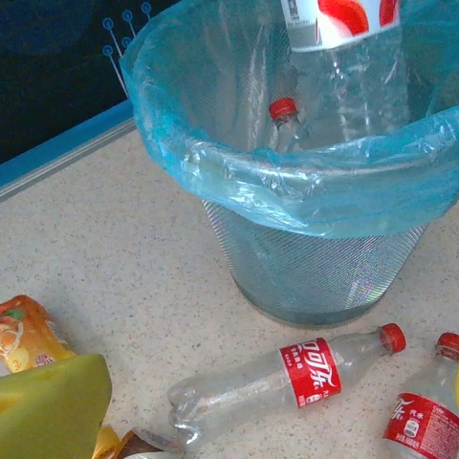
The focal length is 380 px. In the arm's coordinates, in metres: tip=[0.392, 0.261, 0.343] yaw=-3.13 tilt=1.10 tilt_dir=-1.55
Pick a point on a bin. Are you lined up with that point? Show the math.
Bin: at (322, 258)
Spot straight below the gripper: below the image
Offset right in the image: about 0.029 m
Offset up in the image: about 0.124 m
Image right, in the arm's axes = (cos(yaw), sin(yaw)) = (cos(-3.13), sin(-3.13)) = (-1.000, -0.012)
Image up, in the arm's axes = (-sin(yaw), cos(yaw)) = (0.012, -1.000)
Move = offset right * image right + offset up * image up = 0.029 * (-1.000, -0.012) + 0.124 * (0.012, -1.000) = (-0.028, -0.124) m
Target = tip + move = (0.392, 0.261) + (-0.028, -0.124) = (0.364, 0.137) m
Distance to move = sqrt((-0.028)^2 + (-0.124)^2) = 0.127 m
Lined up (within 0.02 m)? 0.127 >= 0.02, so no
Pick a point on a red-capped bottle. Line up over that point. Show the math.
Red-capped bottle: at (284, 120)
Spot straight below the gripper: below the image
Offset right in the image: about 0.004 m
Offset up in the image: about 0.321 m
Image right, in the arm's axes = (cos(yaw), sin(yaw)) = (cos(-3.13), sin(-3.13)) = (-1.000, -0.012)
Image up, in the arm's axes = (-sin(yaw), cos(yaw)) = (0.012, -1.000)
Move = offset right * image right + offset up * image up = 0.004 * (-1.000, -0.012) + 0.321 * (0.012, -1.000) = (0.000, -0.321) m
Target = tip + move = (0.392, 0.261) + (0.000, -0.321) = (0.392, -0.060) m
Distance to move = sqrt(0.000^2 + (-0.321)^2) = 0.321 m
Lined up to begin with (within 0.02 m)? 0.321 >= 0.02, so no
